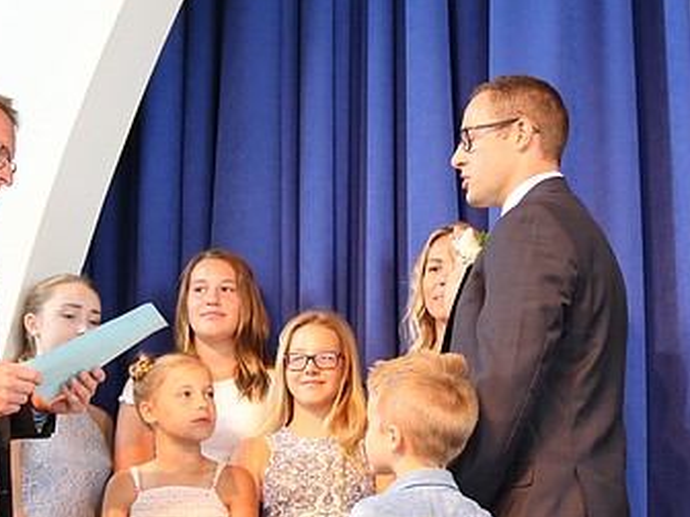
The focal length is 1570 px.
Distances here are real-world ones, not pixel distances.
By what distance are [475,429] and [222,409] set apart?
3.87 feet

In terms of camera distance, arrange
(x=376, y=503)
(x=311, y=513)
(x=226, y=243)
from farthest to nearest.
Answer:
1. (x=226, y=243)
2. (x=311, y=513)
3. (x=376, y=503)

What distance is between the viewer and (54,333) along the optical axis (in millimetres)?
3840

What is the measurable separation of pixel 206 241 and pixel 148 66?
0.57 meters

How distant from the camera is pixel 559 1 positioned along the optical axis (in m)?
3.97

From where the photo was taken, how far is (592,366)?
2.96 m

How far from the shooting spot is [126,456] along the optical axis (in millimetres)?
3865

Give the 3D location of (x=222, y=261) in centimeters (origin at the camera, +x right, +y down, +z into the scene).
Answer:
(-31, 1, 405)

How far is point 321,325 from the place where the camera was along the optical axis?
3.75 metres

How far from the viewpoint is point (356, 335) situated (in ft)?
13.6

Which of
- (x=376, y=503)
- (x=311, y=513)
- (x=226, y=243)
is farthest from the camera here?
(x=226, y=243)

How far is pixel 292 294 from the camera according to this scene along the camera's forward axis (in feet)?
14.0

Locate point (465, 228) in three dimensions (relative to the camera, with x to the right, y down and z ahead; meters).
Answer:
(0.29, -0.07, 3.72)

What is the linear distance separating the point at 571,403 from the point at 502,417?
169 mm

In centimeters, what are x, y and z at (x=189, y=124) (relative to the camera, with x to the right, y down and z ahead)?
(-44, -39, 455)

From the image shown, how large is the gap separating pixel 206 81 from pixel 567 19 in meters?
1.15

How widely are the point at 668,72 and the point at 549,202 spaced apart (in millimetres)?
980

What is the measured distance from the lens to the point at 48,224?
398 cm

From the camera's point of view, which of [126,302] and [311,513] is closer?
[311,513]

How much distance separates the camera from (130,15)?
4060 mm

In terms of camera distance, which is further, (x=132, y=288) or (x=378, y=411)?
(x=132, y=288)

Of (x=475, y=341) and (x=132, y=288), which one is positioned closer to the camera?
(x=475, y=341)

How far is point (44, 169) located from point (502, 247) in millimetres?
1461
